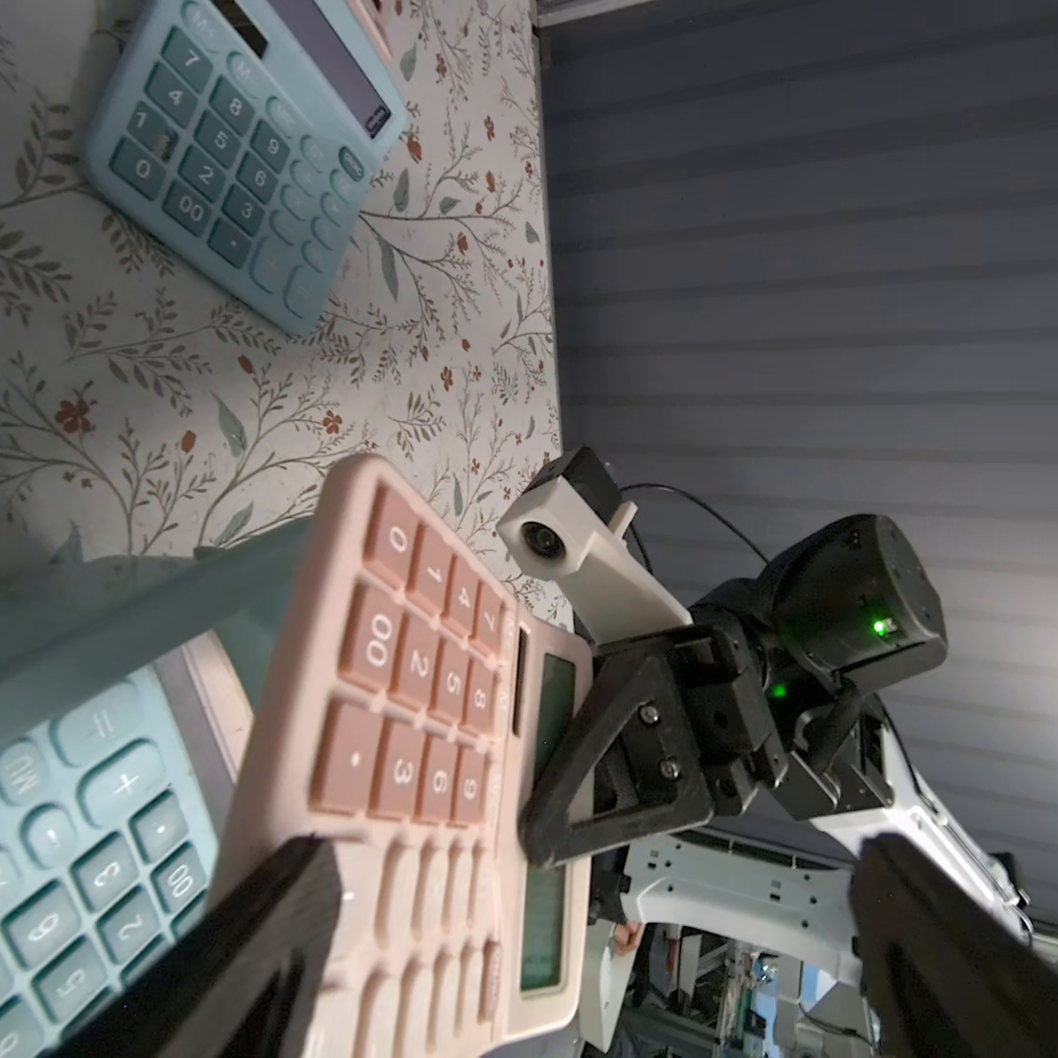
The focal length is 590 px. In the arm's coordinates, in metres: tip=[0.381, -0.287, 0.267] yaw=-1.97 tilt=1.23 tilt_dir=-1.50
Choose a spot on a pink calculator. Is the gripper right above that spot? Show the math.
Pink calculator: at (425, 689)
Where the gripper would land: (375, 815)
Gap right in the image ≈ 0.020 m
Gap up in the image ≈ 0.017 m
Image right, in the arm's axes = (cos(yaw), sin(yaw)) = (cos(-1.97), sin(-1.97)) = (-0.389, -0.921)
Image up, in the arm's axes = (-sin(yaw), cos(yaw)) = (0.921, -0.389)
Move = gap right × image right + gap up × image up = 0.020 × (-0.389, -0.921) + 0.017 × (0.921, -0.389) = (0.008, -0.025) m
New position = tip + move = (0.381, -0.287) + (0.008, -0.025) = (0.389, -0.312) m
Length of the move = √(0.008² + (-0.025)²) = 0.026 m
Lined up (within 0.02 m)? 0.026 ≥ 0.02, so no
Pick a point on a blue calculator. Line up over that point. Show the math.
Blue calculator: at (249, 119)
Where the gripper would land: (375, 815)
Gap right in the image ≈ 0.119 m, ignoring height (the point only appears left of the landing spot because of the viewpoint)
Gap up in the image ≈ 0.226 m
Image right, in the arm's axes = (cos(yaw), sin(yaw)) = (cos(-1.97), sin(-1.97)) = (-0.389, -0.921)
Image up, in the arm's axes = (-sin(yaw), cos(yaw)) = (0.921, -0.389)
Move = gap right × image right + gap up × image up = 0.119 × (-0.389, -0.921) + 0.226 × (0.921, -0.389) = (0.162, -0.198) m
New position = tip + move = (0.381, -0.287) + (0.162, -0.198) = (0.543, -0.485) m
Length of the move = √(0.162² + (-0.198)²) = 0.256 m
Lined up to begin with (within 0.02 m)? 0.256 ≥ 0.02, so no
